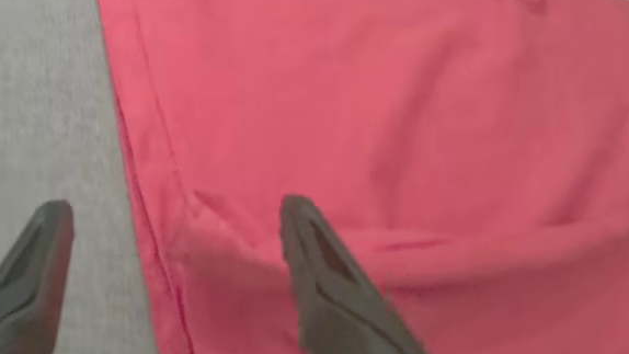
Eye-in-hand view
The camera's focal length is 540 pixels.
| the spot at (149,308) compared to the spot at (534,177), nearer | the spot at (149,308) |
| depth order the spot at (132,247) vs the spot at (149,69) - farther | the spot at (149,69) |
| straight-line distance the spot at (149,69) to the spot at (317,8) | 11 cm |
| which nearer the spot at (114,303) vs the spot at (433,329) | the spot at (114,303) |
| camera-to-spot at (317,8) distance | 28 cm |
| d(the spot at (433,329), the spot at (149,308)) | 9 cm |
